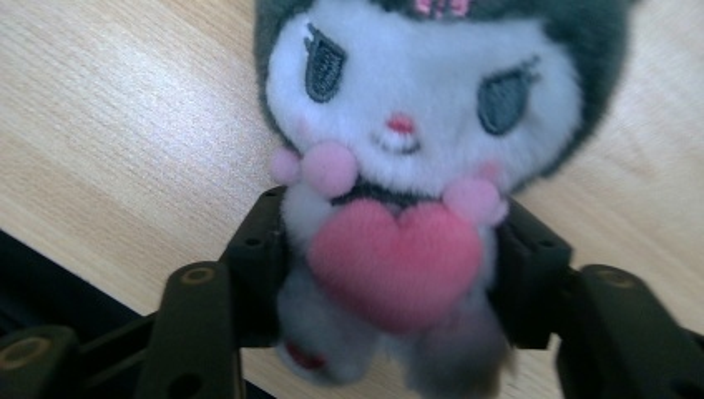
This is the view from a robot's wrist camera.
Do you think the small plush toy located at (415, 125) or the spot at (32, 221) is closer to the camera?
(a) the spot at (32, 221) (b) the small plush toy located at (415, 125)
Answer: b
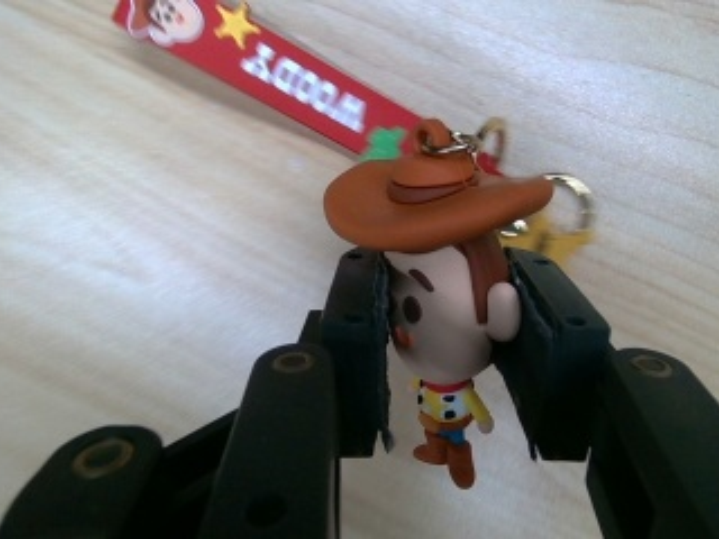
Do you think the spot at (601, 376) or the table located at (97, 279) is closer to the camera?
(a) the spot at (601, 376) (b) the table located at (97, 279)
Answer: a
